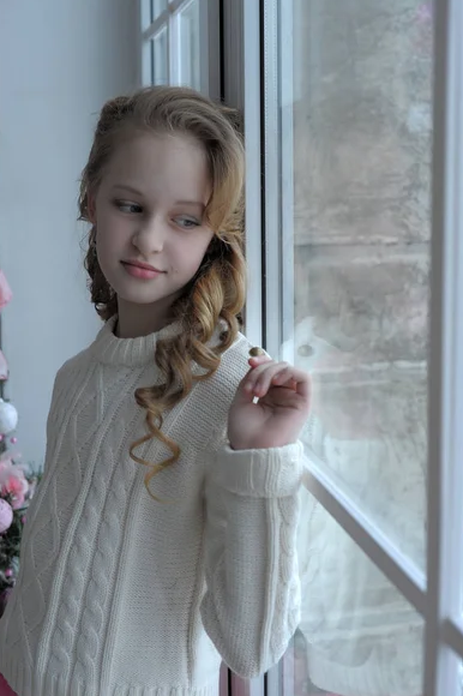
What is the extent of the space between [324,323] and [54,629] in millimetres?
520

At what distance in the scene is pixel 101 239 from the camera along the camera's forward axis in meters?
1.07

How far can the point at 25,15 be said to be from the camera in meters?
2.00

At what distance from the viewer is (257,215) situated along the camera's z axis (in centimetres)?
115

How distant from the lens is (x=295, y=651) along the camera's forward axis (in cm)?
111

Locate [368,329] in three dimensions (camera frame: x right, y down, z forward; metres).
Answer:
(0.14, -0.02, 0.84)

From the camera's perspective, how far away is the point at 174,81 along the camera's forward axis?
5.43ft

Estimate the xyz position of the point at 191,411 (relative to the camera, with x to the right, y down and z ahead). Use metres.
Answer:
(-0.05, 0.08, 1.03)

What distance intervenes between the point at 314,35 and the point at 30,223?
125 cm

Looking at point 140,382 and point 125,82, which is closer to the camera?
point 140,382

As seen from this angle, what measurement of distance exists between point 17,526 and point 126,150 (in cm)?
103

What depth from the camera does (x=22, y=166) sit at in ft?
6.73

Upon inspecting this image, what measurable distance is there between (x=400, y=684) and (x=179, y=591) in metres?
0.34

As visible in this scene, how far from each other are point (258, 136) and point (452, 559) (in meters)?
0.69

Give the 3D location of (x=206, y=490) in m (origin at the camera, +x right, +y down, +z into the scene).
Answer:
(-0.03, 0.17, 1.00)

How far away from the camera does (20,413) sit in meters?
2.14

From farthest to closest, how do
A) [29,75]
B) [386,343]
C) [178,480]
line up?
[29,75] > [178,480] > [386,343]

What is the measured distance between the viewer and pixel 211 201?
1.03 metres

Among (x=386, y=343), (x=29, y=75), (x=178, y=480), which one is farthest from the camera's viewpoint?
(x=29, y=75)

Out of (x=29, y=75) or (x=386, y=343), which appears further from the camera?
(x=29, y=75)

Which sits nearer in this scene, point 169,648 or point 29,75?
point 169,648

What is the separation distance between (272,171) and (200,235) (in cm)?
17

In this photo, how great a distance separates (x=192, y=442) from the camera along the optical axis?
1.01 metres
